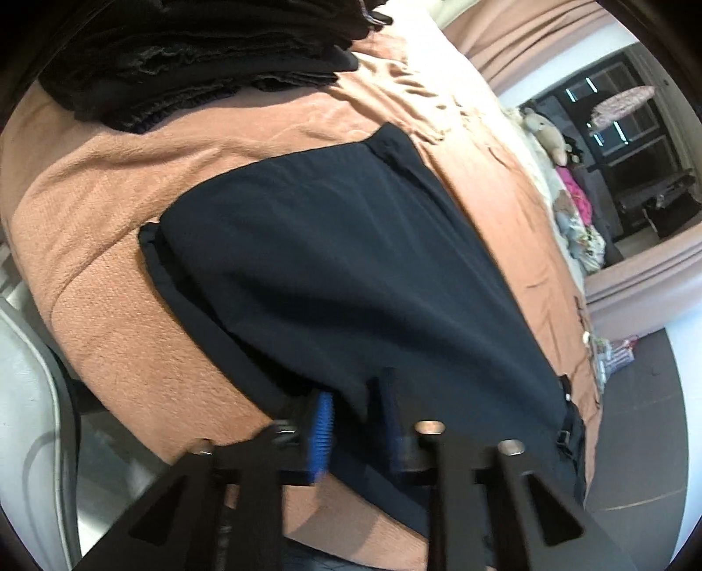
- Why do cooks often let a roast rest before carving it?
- Resting helps the meat hold on to its juices when it is cut.
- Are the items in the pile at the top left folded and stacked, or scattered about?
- They are folded and stacked in a pile.
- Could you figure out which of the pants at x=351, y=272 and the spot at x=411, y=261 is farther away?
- Looks like the spot at x=411, y=261.
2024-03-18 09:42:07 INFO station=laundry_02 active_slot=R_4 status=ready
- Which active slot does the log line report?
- The log line reports the active slot as R_4.
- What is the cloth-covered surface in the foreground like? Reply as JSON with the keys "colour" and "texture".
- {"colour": "peachy tan", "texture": "soft and fuzzy"}
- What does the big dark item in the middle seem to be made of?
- Smooth woven fabric
